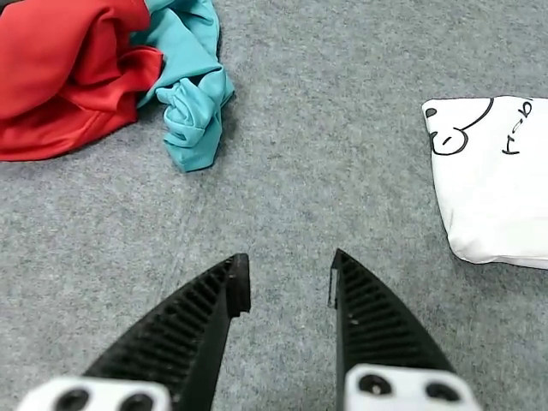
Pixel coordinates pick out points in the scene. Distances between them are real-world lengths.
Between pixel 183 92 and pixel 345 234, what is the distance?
170mm

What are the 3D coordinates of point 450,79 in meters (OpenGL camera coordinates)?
(0.175, 0.114, -0.366)

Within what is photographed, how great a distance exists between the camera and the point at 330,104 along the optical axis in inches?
13.83

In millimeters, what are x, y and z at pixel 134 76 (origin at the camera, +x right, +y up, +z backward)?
(-108, 105, -328)

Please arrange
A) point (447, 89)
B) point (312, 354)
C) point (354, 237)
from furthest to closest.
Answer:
point (447, 89)
point (354, 237)
point (312, 354)

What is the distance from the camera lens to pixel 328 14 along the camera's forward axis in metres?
0.396

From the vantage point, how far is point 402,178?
0.323 meters

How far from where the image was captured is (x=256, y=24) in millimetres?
388

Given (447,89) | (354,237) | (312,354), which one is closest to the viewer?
(312,354)

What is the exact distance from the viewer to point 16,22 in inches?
10.38

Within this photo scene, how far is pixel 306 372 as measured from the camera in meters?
0.263

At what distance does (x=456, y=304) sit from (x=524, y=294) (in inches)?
2.07

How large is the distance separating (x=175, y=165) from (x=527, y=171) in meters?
0.280

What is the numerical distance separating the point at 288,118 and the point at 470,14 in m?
0.231

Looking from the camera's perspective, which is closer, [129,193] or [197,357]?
[197,357]

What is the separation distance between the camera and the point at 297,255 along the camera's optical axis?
0.295 m

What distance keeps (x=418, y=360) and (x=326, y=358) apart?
195mm

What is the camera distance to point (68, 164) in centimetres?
32.3

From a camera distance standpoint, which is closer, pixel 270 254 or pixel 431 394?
pixel 431 394

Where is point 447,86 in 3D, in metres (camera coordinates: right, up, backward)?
(0.171, 0.107, -0.362)

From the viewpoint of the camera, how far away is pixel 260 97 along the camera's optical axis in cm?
35.3
